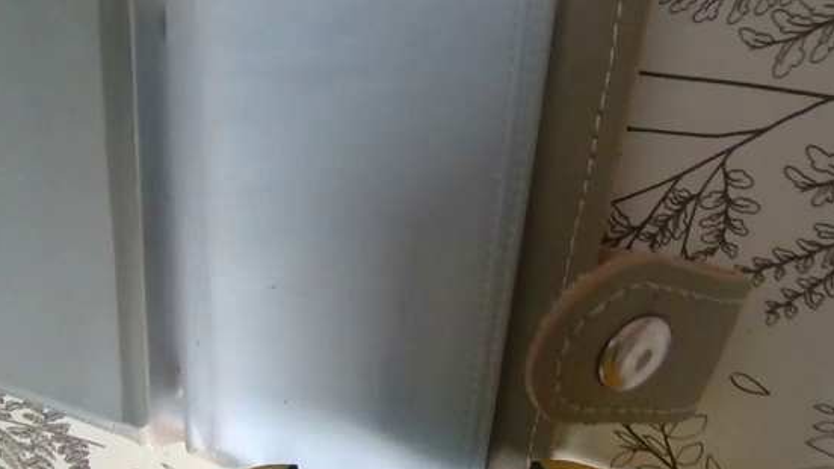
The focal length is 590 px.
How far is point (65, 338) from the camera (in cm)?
12.2
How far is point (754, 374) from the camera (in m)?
0.088
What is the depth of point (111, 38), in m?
0.099
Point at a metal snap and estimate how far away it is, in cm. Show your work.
Location: (632, 356)
Edge pixels: (605, 386), (664, 319)
Apparent span = √((664 − 605)² + (386 − 319)²) = 89 px
Physical span ≈ 1.3 cm
Distance = focal length × physical span / apparent span = 590 × 1.3 / 89 = 8.6 cm
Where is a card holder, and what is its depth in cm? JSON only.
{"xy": [360, 204], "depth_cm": 9.2}
